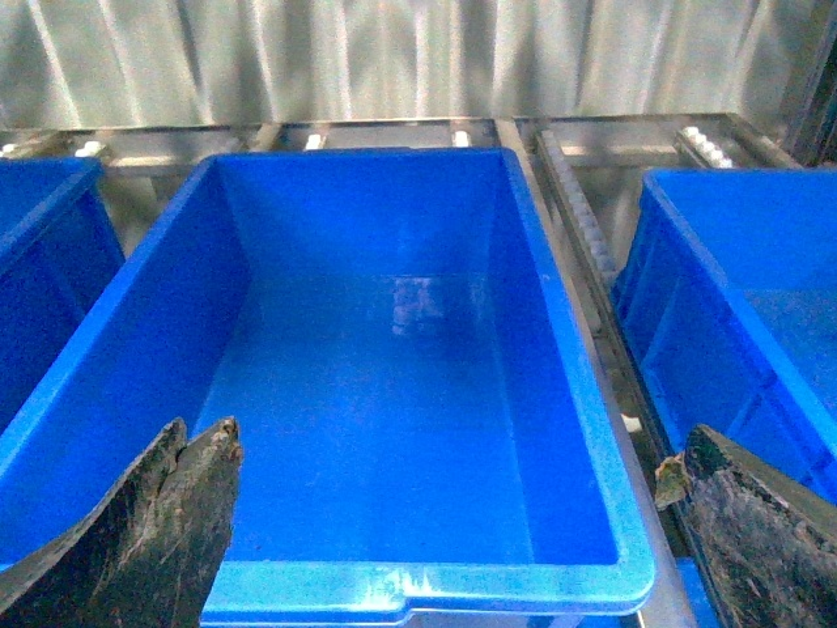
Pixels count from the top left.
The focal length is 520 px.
Measured from the fingertips, the box at (419, 581) is 15.6 centimeters away.
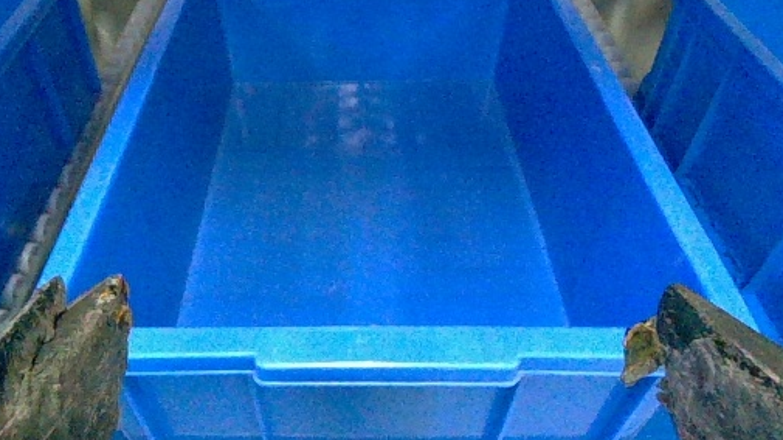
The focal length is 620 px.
Measured from the fingertips, the large deep blue plastic crate at (372, 347) is 20.5 centimeters away.
